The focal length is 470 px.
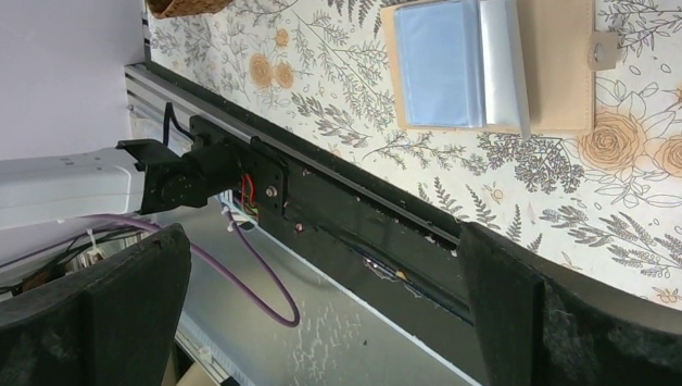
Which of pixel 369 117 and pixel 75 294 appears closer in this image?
pixel 75 294

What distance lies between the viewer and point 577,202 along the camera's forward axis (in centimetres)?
33.6

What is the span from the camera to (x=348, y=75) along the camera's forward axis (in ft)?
1.44

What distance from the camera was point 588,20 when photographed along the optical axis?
286mm

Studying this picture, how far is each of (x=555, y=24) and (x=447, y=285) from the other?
0.800 feet

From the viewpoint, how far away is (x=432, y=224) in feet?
1.42

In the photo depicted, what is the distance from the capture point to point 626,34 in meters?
0.28

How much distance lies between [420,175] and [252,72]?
0.24 meters

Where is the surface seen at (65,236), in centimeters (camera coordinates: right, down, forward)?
(-48.3, 7.6, 80.8)

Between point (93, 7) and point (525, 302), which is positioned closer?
point (525, 302)

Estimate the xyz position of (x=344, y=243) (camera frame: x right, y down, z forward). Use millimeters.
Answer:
(4, 54, 518)

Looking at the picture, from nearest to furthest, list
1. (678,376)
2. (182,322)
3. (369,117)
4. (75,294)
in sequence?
1. (678,376)
2. (75,294)
3. (369,117)
4. (182,322)

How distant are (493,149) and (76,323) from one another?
1.092 feet

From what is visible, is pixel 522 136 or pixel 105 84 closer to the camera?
pixel 522 136

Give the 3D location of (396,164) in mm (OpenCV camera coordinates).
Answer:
(51, -26, 437)

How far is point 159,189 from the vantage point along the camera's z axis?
0.51 m

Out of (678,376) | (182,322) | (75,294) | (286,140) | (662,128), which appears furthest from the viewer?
(182,322)

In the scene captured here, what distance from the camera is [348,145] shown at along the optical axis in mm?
470

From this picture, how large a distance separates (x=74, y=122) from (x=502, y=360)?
792 mm

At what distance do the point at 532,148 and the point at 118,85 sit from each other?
0.68 meters

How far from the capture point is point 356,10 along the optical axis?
40.7 centimetres

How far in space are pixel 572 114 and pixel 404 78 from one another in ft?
0.43

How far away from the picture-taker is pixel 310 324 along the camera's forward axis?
62.7 centimetres
